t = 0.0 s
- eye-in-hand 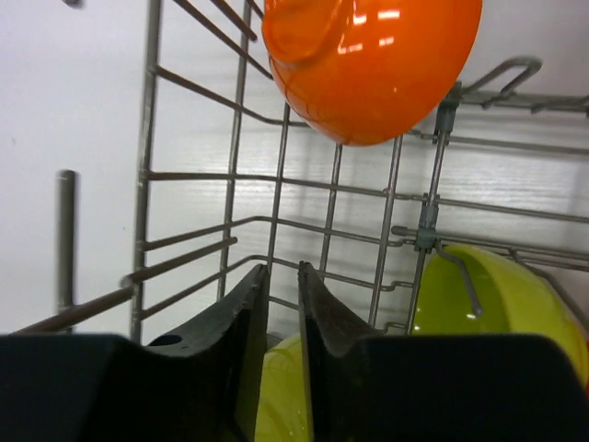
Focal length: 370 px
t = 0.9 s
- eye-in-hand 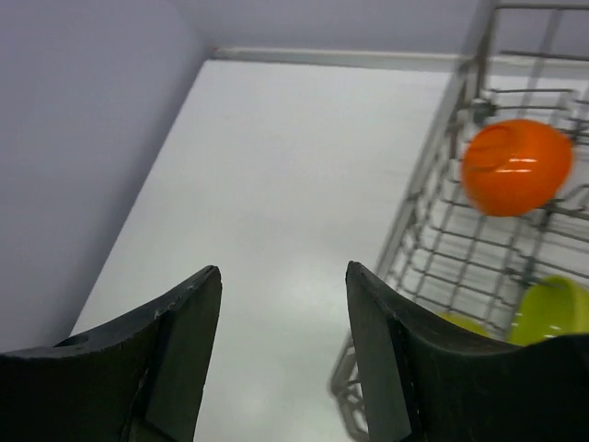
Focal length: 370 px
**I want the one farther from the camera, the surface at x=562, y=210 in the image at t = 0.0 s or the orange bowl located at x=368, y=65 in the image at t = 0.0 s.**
the surface at x=562, y=210 in the image at t = 0.0 s

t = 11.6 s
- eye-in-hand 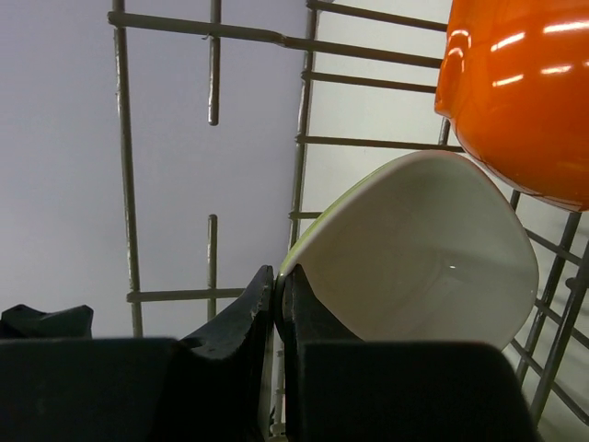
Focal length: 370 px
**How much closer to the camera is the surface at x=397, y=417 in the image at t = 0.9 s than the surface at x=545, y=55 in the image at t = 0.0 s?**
15.3 cm

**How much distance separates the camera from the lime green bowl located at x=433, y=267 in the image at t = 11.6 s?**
17.8 cm

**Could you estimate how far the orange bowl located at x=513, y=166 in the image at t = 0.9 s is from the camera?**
35.9 cm

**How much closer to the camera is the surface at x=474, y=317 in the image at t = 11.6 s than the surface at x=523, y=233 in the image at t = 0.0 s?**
7.1 cm

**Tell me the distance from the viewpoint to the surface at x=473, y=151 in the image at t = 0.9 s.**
39.2 cm

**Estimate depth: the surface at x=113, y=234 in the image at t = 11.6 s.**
74.6 cm

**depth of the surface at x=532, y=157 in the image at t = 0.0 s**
24.2 cm

